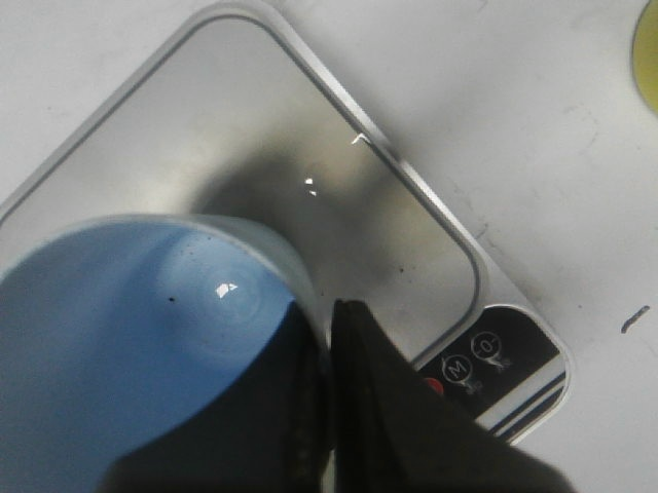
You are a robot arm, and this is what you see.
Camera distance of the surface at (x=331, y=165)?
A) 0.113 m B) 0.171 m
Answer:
B
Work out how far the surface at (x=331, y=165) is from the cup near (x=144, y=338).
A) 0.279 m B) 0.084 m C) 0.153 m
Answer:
B
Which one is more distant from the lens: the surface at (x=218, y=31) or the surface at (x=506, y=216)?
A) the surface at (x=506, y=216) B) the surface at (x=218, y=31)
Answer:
A
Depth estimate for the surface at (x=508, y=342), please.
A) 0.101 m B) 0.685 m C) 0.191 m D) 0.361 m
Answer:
C
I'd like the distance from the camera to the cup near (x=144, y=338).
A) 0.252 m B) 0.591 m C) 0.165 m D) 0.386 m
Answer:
C
